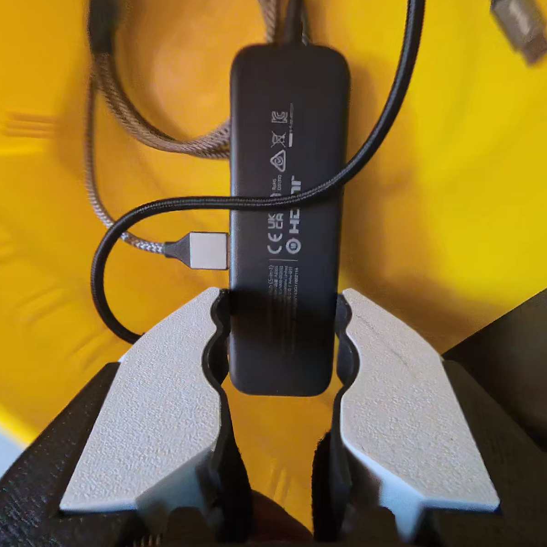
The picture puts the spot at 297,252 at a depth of 129mm.
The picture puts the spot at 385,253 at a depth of 161mm.
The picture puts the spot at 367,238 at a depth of 161mm.
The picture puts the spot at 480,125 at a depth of 137mm.
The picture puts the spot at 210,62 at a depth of 153mm.
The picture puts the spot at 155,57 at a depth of 158mm.
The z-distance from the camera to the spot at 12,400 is 108mm.
